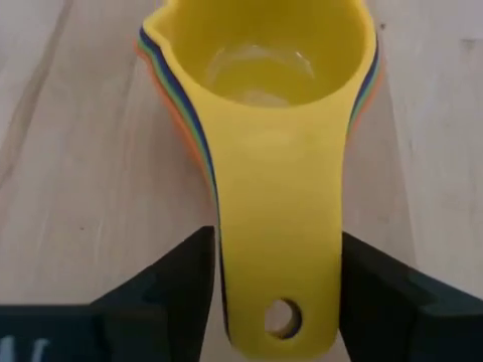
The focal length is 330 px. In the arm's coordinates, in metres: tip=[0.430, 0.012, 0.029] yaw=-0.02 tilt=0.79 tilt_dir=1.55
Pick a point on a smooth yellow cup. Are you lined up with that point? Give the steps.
Smooth yellow cup: pixel (265, 63)
Spot straight below the gripper: (265, 238)
Error right in the picture: about 0.003 m
Error up in the picture: about 0.077 m
Picture right, in the arm's axes = (cos(yaw), sin(yaw)) = (cos(-0.02), sin(-0.02)) = (1.000, -0.020)
Picture up, in the arm's axes = (-sin(yaw), cos(yaw)) = (0.020, 1.000)
Move = error right * picture right + error up * picture up = 0.003 * (1.000, -0.020) + 0.077 * (0.020, 1.000) = (0.005, 0.077) m
New position = tip + move = (0.430, 0.012) + (0.005, 0.077) = (0.435, 0.089) m
Length of the move = sqrt(0.005^2 + 0.077^2) = 0.077 m
Lined up (within 0.02 m)? 0.077 >= 0.02, so no
